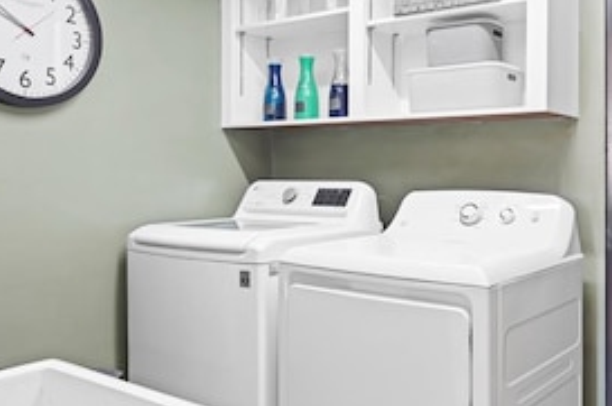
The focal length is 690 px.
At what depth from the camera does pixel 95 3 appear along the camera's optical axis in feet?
8.33

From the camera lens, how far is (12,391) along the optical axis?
1156 millimetres

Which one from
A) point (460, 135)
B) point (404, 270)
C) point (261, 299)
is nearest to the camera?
point (404, 270)

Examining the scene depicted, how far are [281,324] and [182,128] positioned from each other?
107cm

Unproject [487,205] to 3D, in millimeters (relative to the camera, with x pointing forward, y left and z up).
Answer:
(2369, -644, -7)

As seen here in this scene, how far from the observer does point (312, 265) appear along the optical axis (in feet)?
6.73

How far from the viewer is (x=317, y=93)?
290 centimetres

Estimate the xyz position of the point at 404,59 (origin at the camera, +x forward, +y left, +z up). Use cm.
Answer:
(269, -40, 57)

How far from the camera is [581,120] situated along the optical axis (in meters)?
2.34

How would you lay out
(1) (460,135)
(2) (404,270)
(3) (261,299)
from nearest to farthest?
1. (2) (404,270)
2. (3) (261,299)
3. (1) (460,135)

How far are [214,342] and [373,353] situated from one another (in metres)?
0.64

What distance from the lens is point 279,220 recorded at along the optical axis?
281 centimetres

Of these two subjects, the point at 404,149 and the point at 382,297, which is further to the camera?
the point at 404,149

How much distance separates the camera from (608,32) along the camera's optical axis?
2.25 meters

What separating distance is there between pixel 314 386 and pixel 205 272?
557 mm

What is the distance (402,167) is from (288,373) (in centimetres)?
104

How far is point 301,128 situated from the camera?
3.07 metres

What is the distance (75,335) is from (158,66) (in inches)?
41.7

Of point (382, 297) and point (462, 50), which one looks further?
point (462, 50)

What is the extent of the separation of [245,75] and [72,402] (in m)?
2.07

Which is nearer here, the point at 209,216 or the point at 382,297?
the point at 382,297

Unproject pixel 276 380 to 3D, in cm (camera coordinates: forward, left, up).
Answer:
(221, 9, -56)

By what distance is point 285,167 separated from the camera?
10.5 ft
